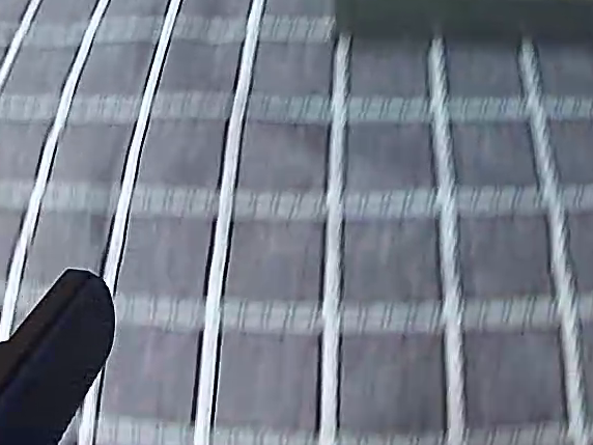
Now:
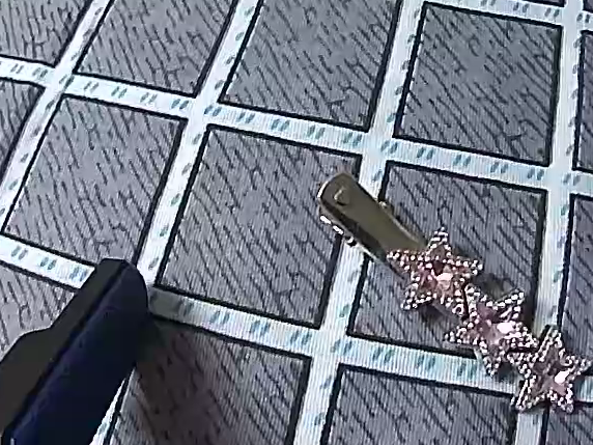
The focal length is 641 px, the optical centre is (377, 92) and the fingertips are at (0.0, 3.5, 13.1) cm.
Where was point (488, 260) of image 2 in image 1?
out of view
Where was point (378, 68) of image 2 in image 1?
[316, 388]
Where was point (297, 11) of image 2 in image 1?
[248, 350]
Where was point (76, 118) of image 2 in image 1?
out of view
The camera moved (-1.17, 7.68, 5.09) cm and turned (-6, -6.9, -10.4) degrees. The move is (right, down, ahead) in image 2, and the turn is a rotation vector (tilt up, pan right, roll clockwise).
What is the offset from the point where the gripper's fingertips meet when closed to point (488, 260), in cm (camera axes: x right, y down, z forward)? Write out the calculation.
Same point in image 1: out of view, so can't triangulate
Depth by eye ≈ 12.2 cm
Right of the camera = (x - centre x) * depth / focal length = (488 - 377) * 12.2 / 641 = 2.1 cm
Down from the camera = (y - centre y) * depth / focal length = (260 - 92) * 12.2 / 641 = 3.2 cm
From the fingertips = (right, down, depth) - fingertips = (2.1, 3.2, 12.2) - (0.0, 3.5, 13.1) = (2.1, -0.3, -0.9) cm
Between the fingers? maybe
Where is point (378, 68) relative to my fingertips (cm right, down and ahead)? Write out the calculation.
Same point in image 1: (316, 388)
Lens distortion: too large to triangulate
Depth by eye ≈ 14.6 cm
Right of the camera = (x - centre x) * depth / focal length = (378 - 377) * 14.6 / 641 = 0.0 cm
Down from the camera = (y - centre y) * depth / focal length = (68 - 92) * 14.6 / 641 = -0.5 cm
From the fingertips = (right, down, depth) - fingertips = (0.0, -0.5, 14.6) - (0.0, 3.5, 13.1) = (0.0, -4.0, 1.5) cm
Between the fingers? no
